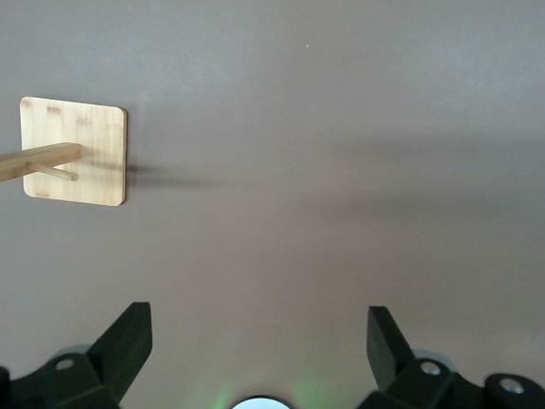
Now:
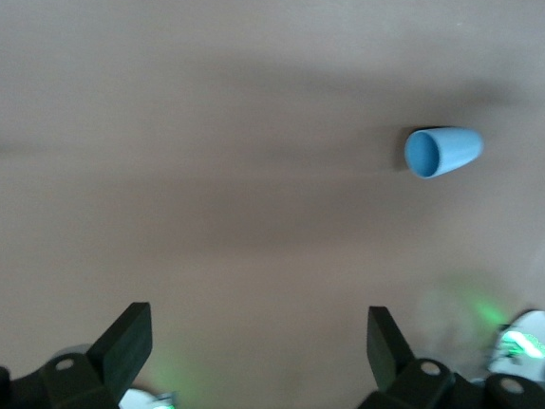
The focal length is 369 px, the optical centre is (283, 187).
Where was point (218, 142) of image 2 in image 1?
[350, 173]
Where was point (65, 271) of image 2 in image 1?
[231, 281]
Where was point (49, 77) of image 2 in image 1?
[228, 130]
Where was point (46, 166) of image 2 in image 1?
[222, 195]
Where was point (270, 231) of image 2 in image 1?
[401, 255]
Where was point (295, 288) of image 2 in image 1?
[431, 318]
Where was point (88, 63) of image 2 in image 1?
[253, 117]
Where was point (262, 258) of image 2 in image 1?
[394, 283]
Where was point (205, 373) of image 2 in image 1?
[343, 398]
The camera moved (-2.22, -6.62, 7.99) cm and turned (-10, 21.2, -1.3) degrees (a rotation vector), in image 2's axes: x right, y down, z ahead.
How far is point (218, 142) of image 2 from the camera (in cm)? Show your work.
Match in image 1: (350, 173)
Lens distortion: small
Corrected for the turn = (350, 173) rotated by (10, -21.2, 1.3) degrees = (213, 107)
Shift in y = 107 - 142 = -35 px
Pixels from centre = 107 - 187 = -80 px
Depth = (focal length * move down - pixels from centre * move ahead) / shift = (369 * (-6.62) - (-80) * 7.99) / (-35) = (-2442.78 - (-639.2)) / (-35) = -1803.58 / (-35) = 51.5 cm
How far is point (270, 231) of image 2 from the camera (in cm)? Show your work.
Match in image 1: (401, 255)
Lens distortion: small
Corrected for the turn = (401, 255) rotated by (10, -21.2, 1.3) degrees = (259, 189)
Shift in y = 189 - 231 = -42 px
Pixels from centre = 189 - 187 = 2 px
Depth = (focal length * move down - pixels from centre * move ahead) / shift = (369 * (-6.62) - 2 * 7.99) / (-42) = (-2442.78 - 15.98) / (-42) = -2458.76 / (-42) = 58.5 cm
